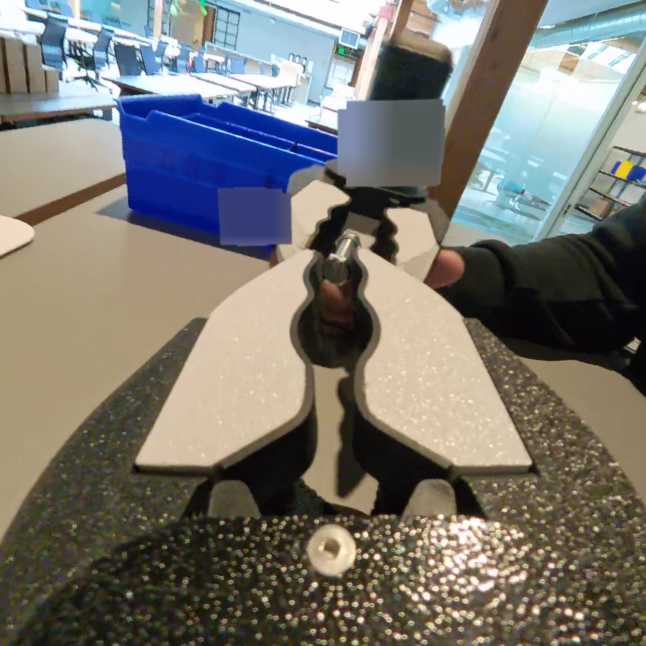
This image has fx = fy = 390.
(1) How far away does the spot at pixel [472, 135] sit from the point where this was shot in inches? Roughly is fine. Digits only.
Solution: 65
(2) How far does the spot at pixel [348, 201] sit from the spot at pixel [519, 262] in inches? Roughly is fine. Digits only.
Solution: 9
(3) Camera distance of the spot at pixel [335, 321] in inches? Roughly is fine. Digits only.
Solution: 12
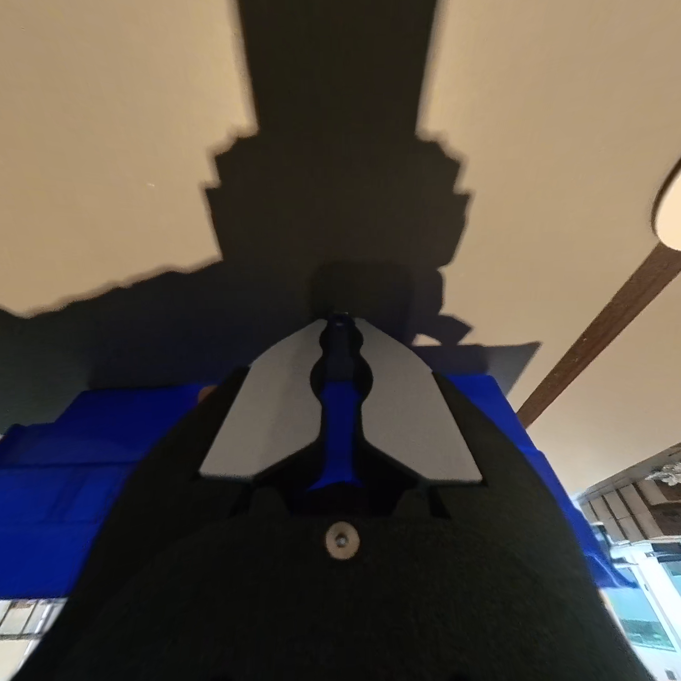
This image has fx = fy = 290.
(4) How far away does the spot at pixel [623, 603] sit from the point where this was shot in inches? Roughly is fine. Digits only.
Solution: 175
(5) How far does the spot at pixel [627, 500] sit from the spot at pixel [345, 402] in inches? Roughly is fine. Digits only.
Solution: 104
(6) Camera distance of the spot at pixel [407, 249] in inches? Roughly is fine. Digits only.
Solution: 5
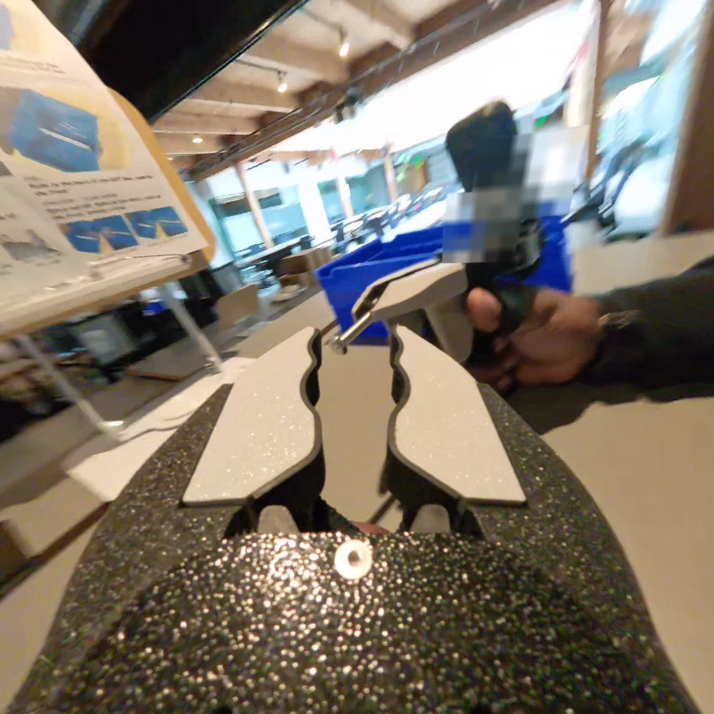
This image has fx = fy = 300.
(7) How far away does the spot at pixel [309, 252] sit from the point where this was shot in inches? Roughly is fine. Digits only.
Solution: 110
(8) How far does the spot at pixel [309, 252] sit from the spot at pixel [335, 47] in inches? Roughly is fine. Digits only.
Solution: 173
(9) Camera distance of the spot at pixel [546, 63] in inches? Roughly is fine. Digits only.
Solution: 181
